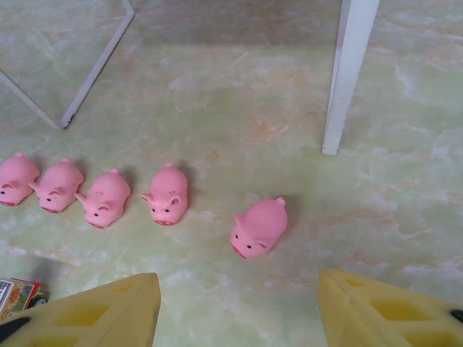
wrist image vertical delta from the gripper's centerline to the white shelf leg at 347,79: up: 0.054 m
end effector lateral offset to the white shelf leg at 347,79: right: 0.064 m
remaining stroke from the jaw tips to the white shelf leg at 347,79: 0.102 m
